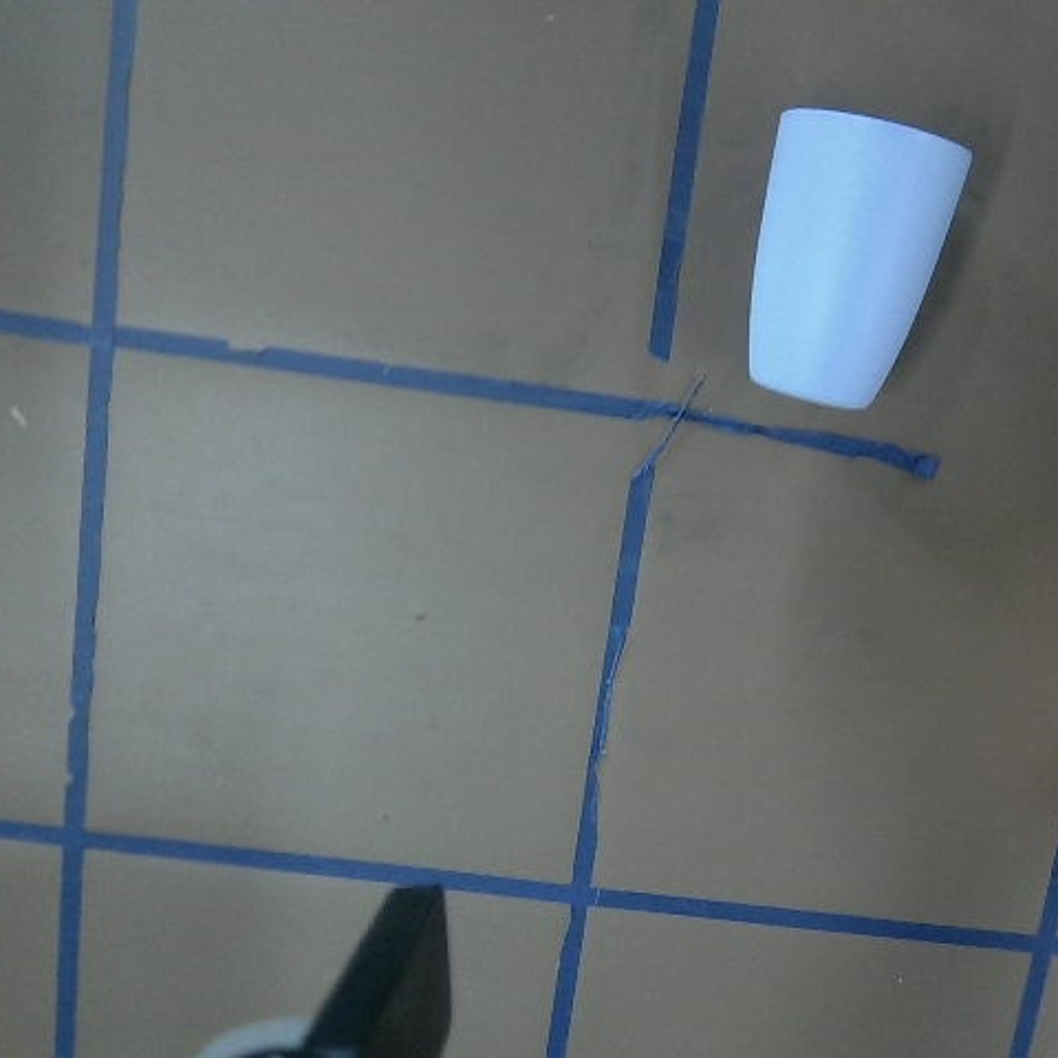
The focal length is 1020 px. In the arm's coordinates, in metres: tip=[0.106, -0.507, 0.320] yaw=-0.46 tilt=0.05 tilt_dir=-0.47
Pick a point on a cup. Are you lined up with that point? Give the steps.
Cup: at (865, 188)
Spot straight below the gripper: (678, 585)
Offset right in the picture ≈ 0.072 m
Offset up in the picture ≈ 0.162 m
Picture right, in the arm's axes = (cos(yaw), sin(yaw)) = (cos(-0.46), sin(-0.46)) = (0.896, -0.444)
Picture up, in the arm's axes = (-sin(yaw), cos(yaw)) = (0.444, 0.896)
Move = offset right × picture right + offset up × picture up = 0.072 × (0.896, -0.444) + 0.162 × (0.444, 0.896) = (0.136, 0.113) m
New position = tip + move = (0.106, -0.507) + (0.136, 0.113) = (0.242, -0.394) m
Length of the move = √(0.136² + 0.113²) = 0.177 m
Lined up (within 0.02 m)? 0.177 ≥ 0.02, so no
